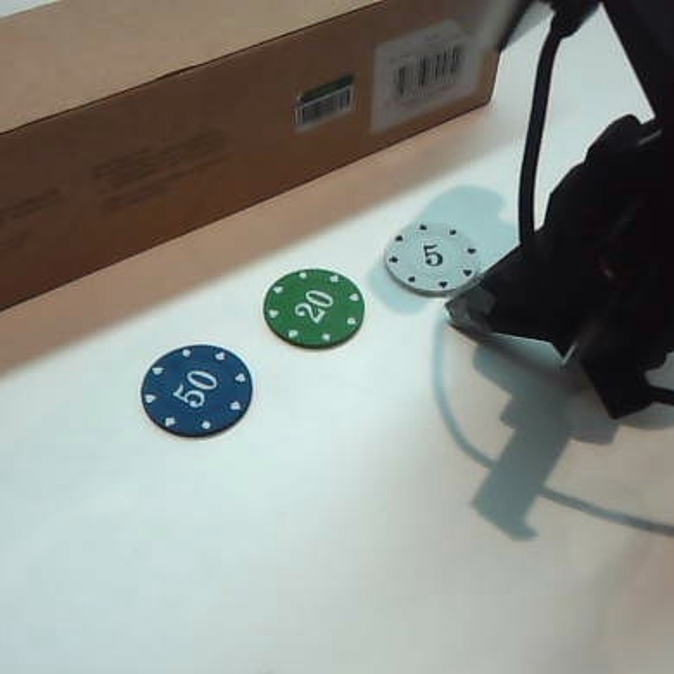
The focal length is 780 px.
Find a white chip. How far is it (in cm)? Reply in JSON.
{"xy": [432, 260], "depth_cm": 31.7}
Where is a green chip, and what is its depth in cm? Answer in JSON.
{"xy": [315, 306], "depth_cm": 30.0}
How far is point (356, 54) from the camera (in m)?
0.32
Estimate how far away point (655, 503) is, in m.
0.26
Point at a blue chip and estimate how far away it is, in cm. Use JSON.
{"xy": [196, 393], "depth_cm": 27.4}
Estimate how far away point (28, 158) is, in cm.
25.9
